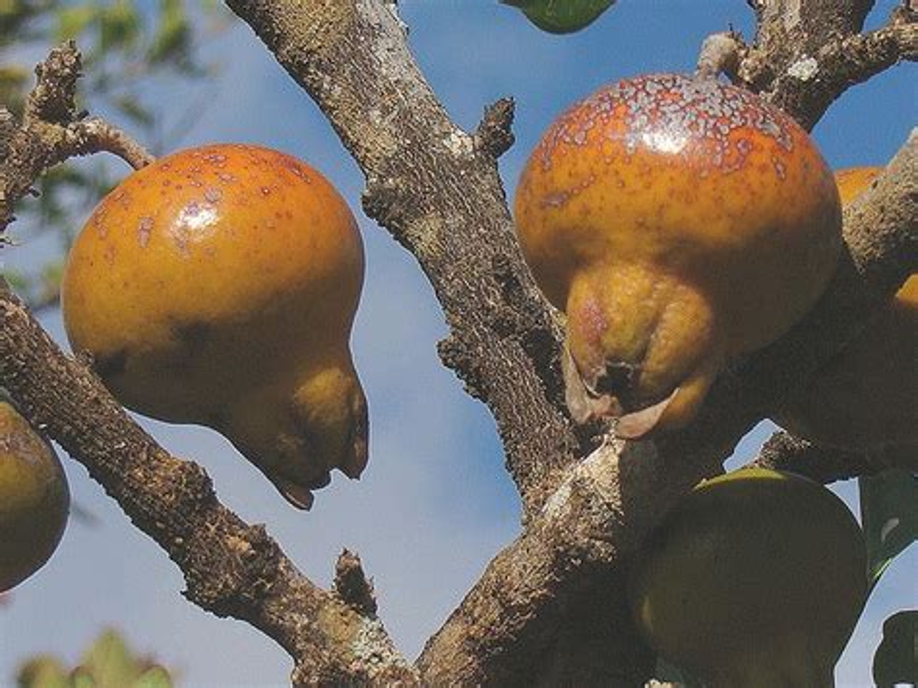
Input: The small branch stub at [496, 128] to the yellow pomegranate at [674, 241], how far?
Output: Measured in 3D, the distance from the small branch stub at [496, 128] to the yellow pomegranate at [674, 241] is 10.3 centimeters.
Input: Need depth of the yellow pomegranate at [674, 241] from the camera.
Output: From the viewpoint of this photo, the yellow pomegranate at [674, 241] is 29.1 centimeters away.
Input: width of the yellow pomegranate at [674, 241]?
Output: The yellow pomegranate at [674, 241] measures 4.4 centimeters across.
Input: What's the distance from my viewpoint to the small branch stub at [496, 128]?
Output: The depth at the small branch stub at [496, 128] is 39.0 centimeters.
